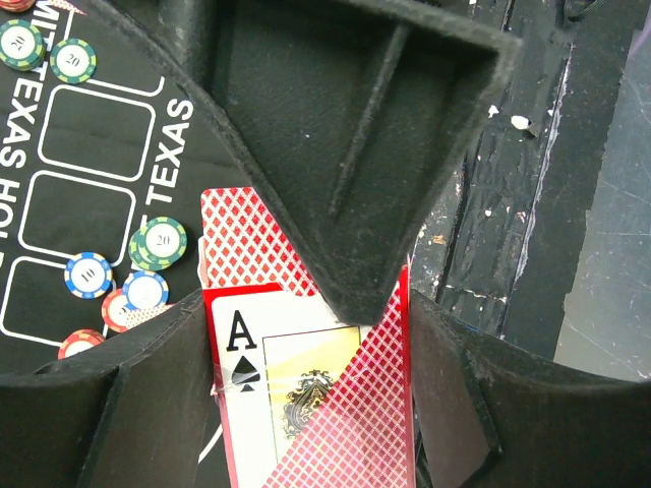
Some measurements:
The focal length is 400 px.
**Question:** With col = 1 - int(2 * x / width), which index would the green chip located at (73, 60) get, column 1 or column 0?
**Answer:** column 1

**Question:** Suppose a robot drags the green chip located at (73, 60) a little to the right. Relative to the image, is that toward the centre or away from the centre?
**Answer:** toward the centre

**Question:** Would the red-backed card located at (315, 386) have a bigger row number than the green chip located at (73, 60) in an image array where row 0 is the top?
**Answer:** yes

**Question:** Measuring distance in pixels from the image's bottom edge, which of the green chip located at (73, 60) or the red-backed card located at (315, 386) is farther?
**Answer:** the green chip

